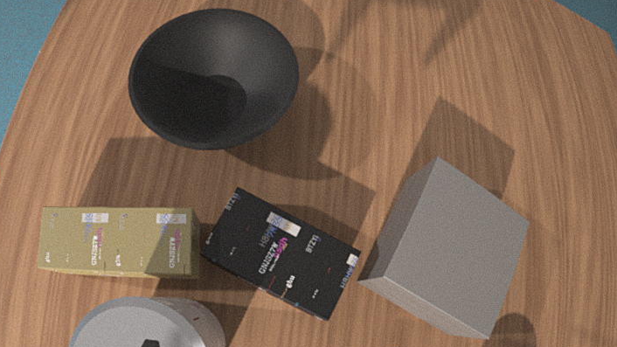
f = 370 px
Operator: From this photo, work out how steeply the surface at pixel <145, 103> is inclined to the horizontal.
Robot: Roughly 61 deg
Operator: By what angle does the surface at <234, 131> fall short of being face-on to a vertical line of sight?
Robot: Roughly 44 deg
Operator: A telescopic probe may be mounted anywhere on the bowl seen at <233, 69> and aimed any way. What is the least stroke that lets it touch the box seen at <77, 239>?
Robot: Roughly 4.0 centimetres
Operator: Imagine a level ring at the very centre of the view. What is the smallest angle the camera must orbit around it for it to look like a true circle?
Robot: Roughly 22 deg
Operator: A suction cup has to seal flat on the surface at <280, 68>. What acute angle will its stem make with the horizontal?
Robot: Roughly 33 deg
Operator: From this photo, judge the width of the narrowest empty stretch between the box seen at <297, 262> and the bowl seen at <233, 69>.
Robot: Roughly 2.6 centimetres
